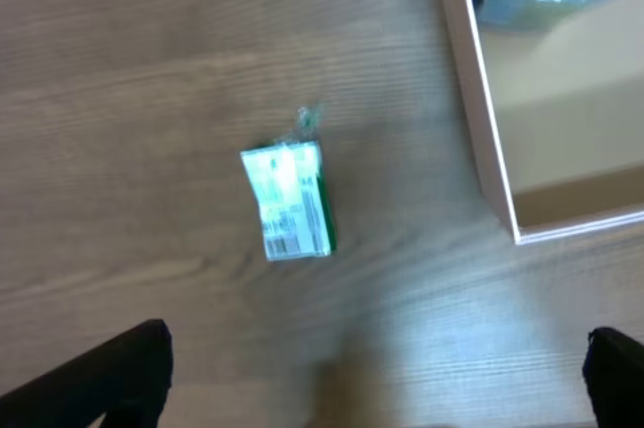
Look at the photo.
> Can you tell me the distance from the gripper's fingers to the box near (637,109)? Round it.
About 0.31 meters.
